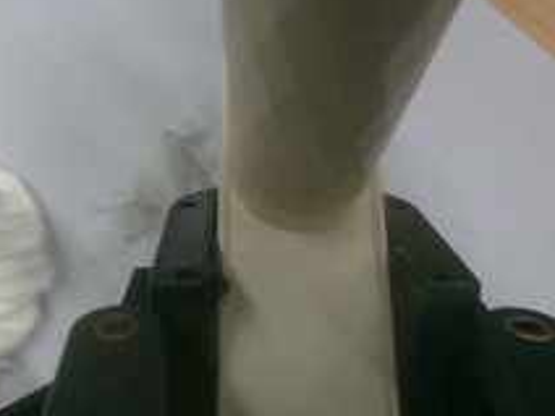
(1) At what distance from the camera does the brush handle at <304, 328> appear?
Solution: ~8.4 centimeters
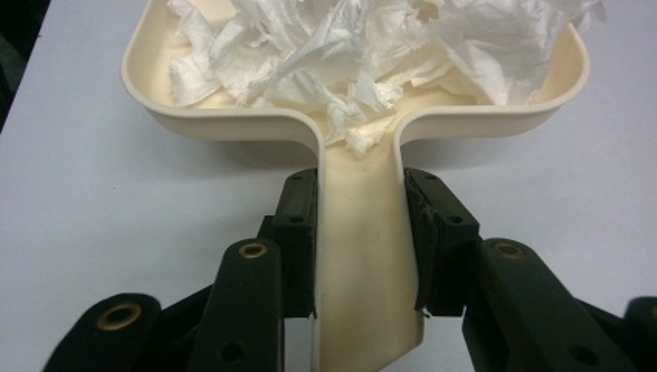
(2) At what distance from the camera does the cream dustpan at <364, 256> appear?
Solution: ~9.2 centimeters
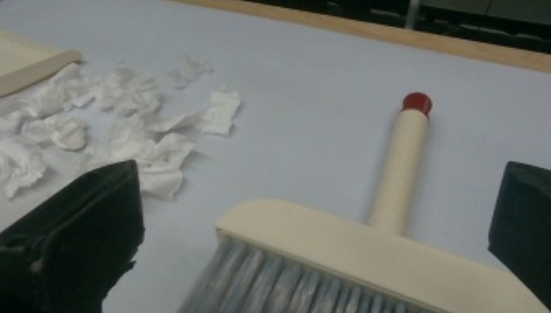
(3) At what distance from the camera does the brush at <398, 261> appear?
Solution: ~16.3 centimeters
